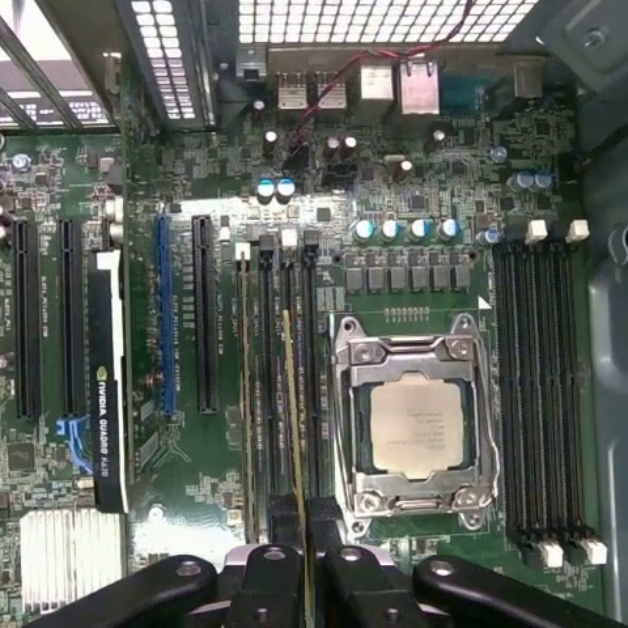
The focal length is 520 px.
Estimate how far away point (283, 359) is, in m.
0.242
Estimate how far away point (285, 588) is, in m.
0.100
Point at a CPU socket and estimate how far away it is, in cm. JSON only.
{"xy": [416, 452], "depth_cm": 23.8}
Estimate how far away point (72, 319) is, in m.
0.236
